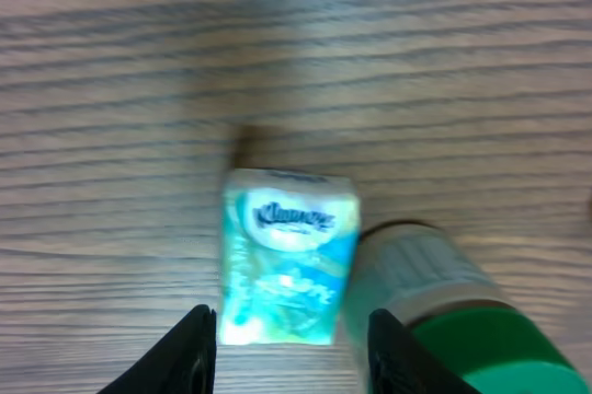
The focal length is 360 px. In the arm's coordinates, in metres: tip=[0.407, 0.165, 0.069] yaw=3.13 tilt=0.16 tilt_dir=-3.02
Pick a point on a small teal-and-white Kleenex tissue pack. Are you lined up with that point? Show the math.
Small teal-and-white Kleenex tissue pack: pixel (291, 220)
Where the gripper would land: (284, 246)
Offset right in the picture ~ 0.003 m
Offset up in the picture ~ 0.010 m
Picture right, in the arm's axes = (cos(yaw), sin(yaw)) = (cos(3.13), sin(3.13)) = (-1.000, 0.012)
Picture up, in the arm's axes = (-sin(yaw), cos(yaw)) = (-0.012, -1.000)
Move = offset right * picture right + offset up * picture up = 0.003 * (-1.000, 0.012) + 0.010 * (-0.012, -1.000) = (-0.003, -0.010) m
Target = tip + move = (0.407, 0.165) + (-0.003, -0.010) = (0.404, 0.155) m
Distance to move = sqrt((-0.003)**2 + (-0.010)**2) = 0.010 m
Lined up (within 0.02 m)? 0.010 < 0.02, so yes
